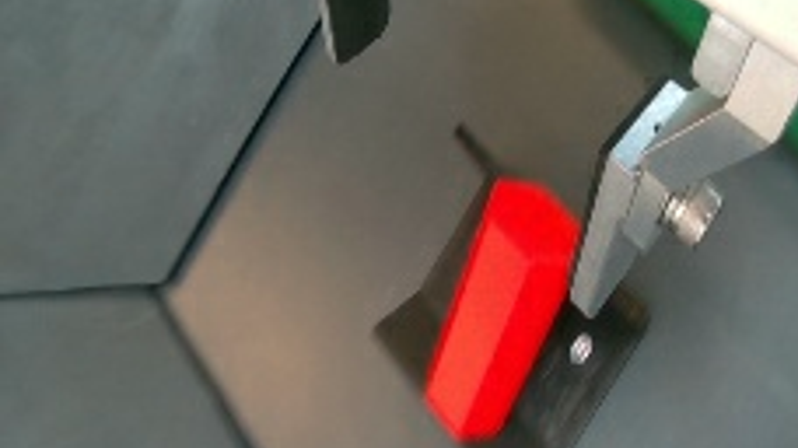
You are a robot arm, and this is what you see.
Question: How much is the width of the bright red hexagonal prism at pixel column 498, row 313?
Answer: ~4.9 cm

Question: How far does the bright red hexagonal prism at pixel column 498, row 313 lie from the point of view of this shot?
Answer: ~25.8 cm

